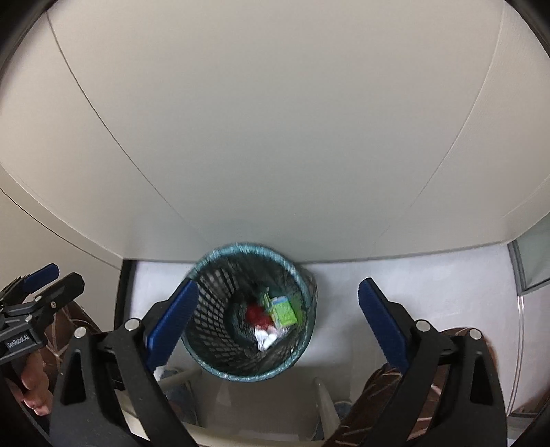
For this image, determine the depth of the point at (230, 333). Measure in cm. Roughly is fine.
56cm
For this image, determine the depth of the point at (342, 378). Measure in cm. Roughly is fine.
49cm
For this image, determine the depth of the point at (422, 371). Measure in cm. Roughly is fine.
4cm
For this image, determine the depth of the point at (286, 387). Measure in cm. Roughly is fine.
50cm
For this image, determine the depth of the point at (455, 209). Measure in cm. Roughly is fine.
30cm
